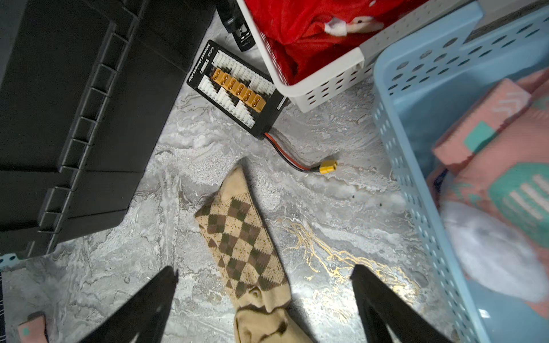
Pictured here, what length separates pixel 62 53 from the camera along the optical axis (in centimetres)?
18.1

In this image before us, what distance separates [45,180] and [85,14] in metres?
0.17

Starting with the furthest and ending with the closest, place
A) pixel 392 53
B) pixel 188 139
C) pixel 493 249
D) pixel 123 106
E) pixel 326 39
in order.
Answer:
pixel 188 139 > pixel 123 106 > pixel 326 39 > pixel 392 53 > pixel 493 249

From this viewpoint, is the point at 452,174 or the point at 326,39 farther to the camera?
the point at 326,39

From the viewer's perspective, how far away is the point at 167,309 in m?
0.09

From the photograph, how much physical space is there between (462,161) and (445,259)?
6.5cm

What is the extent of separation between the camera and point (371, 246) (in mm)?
205

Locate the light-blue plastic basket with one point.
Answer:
(395,98)

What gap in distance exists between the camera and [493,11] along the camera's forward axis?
0.12 m

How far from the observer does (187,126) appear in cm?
30.1

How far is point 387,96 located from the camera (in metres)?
0.13

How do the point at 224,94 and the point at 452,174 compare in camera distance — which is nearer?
the point at 452,174

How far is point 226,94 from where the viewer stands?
0.26 metres

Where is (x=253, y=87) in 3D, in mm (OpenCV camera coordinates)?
(-16, -96, 244)

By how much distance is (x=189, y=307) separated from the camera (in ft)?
0.92

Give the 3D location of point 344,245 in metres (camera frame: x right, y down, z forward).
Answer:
(0.086, 0.080, 0.214)

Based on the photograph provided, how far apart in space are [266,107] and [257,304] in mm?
223

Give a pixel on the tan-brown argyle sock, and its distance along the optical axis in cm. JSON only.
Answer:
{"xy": [240, 237], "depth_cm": 24.8}

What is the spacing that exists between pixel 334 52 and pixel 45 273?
2.222 feet
